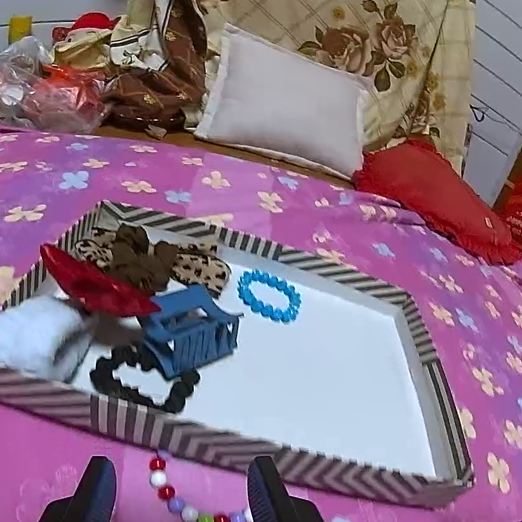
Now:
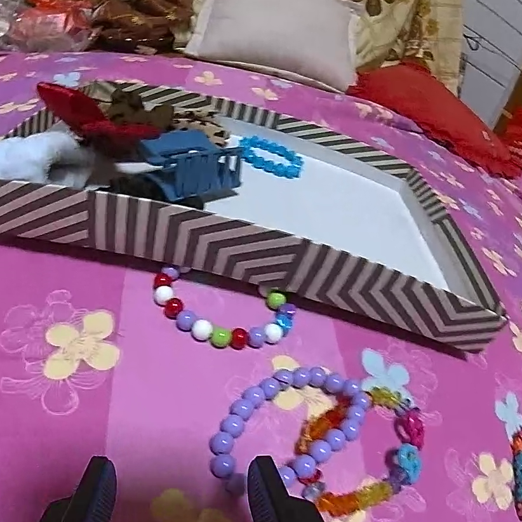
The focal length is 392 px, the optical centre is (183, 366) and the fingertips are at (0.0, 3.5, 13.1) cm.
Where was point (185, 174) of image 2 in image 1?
[183, 349]
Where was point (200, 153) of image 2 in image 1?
[198, 328]
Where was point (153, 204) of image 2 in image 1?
[150, 413]
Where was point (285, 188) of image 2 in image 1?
[281, 339]
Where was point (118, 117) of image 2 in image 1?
[121, 269]
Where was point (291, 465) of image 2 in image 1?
out of view
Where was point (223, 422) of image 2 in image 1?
out of view
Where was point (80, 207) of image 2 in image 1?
[83, 404]
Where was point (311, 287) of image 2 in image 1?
[289, 473]
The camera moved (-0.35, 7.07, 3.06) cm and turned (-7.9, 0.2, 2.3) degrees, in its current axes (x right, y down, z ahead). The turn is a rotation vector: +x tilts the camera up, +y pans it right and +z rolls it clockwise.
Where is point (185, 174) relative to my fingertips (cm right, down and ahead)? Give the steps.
Match in image 1: (183, 349)
Lens distortion: too large to triangulate
Estimated depth ≈ 21.7 cm
Right of the camera ≈ 0.1 cm
Down from the camera ≈ -11.6 cm
Offset = (right, down, depth) − fingertips = (0.1, -11.6, 21.7) − (0.0, 3.5, 13.1) = (0.1, -15.1, 8.6) cm
If I closed now, would that point be between the fingertips? no
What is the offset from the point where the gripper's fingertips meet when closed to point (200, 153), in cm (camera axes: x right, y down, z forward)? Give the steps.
Match in image 1: (198, 328)
Lens distortion: too large to triangulate
Estimated depth ≈ 21.4 cm
Right of the camera ≈ 1.1 cm
Down from the camera ≈ -13.0 cm
Offset = (right, down, depth) − fingertips = (1.1, -13.0, 21.4) − (0.0, 3.5, 13.1) = (1.1, -16.5, 8.3) cm
If I closed now, would that point be between the fingertips? no
